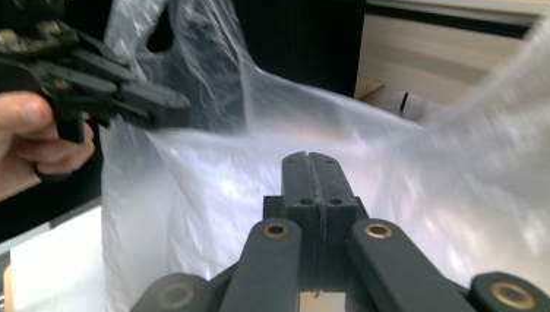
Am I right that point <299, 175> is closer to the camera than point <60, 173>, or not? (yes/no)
yes
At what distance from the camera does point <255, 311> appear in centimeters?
4.9
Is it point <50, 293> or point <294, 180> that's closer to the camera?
point <294, 180>
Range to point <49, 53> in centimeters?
19.2
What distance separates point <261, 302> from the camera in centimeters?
5.1
